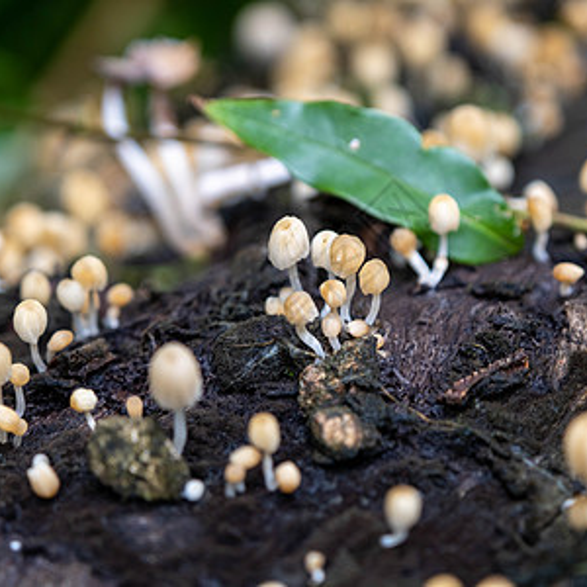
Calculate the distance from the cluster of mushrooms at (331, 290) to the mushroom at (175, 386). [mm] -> 39
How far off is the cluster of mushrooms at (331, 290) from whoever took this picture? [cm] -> 23
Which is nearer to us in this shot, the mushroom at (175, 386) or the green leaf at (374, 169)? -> mushroom
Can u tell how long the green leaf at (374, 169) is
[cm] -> 7
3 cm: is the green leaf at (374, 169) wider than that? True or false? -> false
